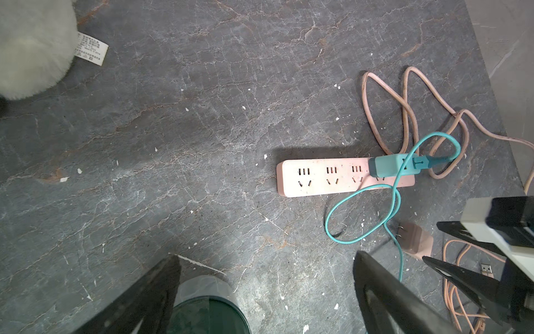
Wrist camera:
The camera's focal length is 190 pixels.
> How far are the tips of the gripper jaws from the power strip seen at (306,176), in cm? Round it.
16 centimeters
